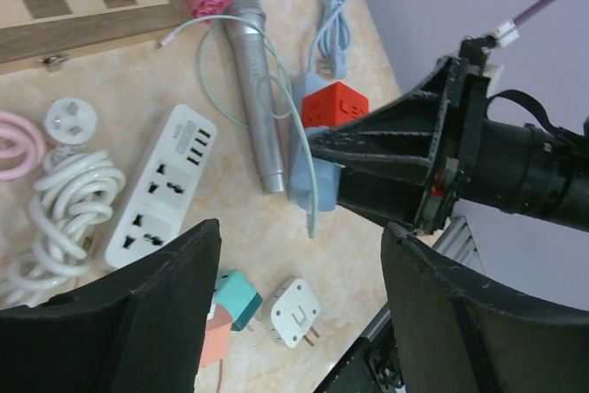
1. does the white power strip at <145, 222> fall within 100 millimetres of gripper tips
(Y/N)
N
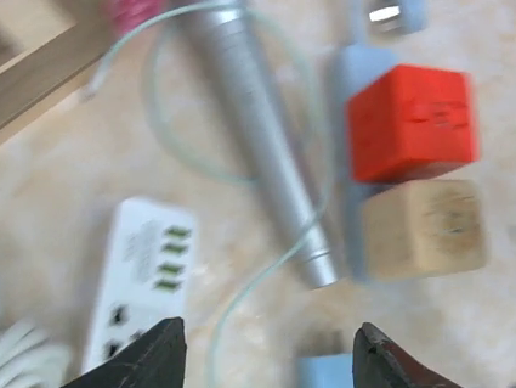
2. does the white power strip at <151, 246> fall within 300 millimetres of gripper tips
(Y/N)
Y
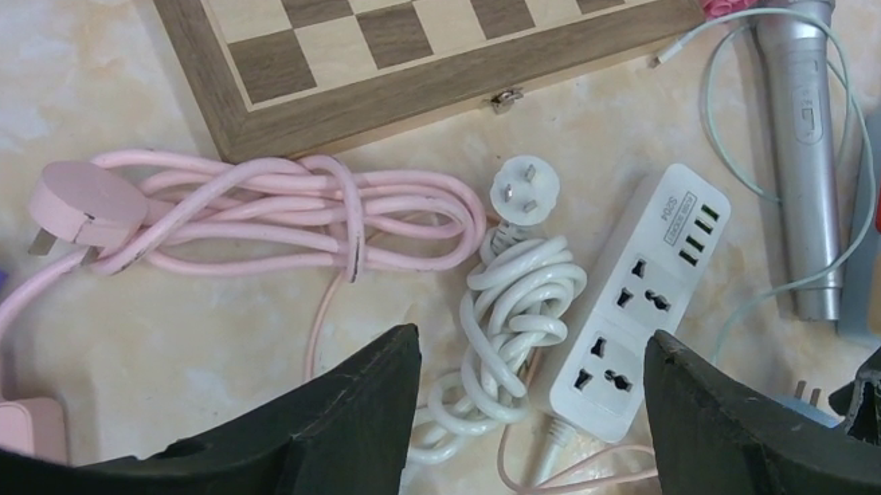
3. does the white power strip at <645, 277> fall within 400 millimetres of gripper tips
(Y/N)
Y
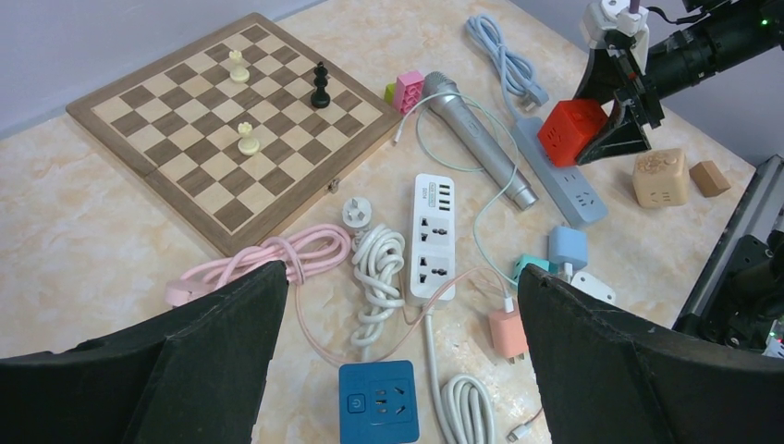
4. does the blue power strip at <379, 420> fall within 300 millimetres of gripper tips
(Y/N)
Y
